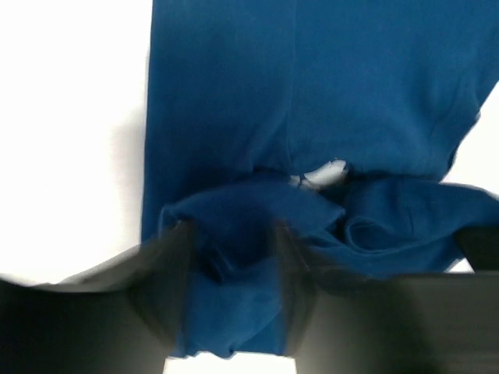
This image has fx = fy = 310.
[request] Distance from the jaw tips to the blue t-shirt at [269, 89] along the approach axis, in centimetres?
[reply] 6.8 cm
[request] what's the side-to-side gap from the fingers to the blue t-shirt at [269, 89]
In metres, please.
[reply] Right by 0.019 m
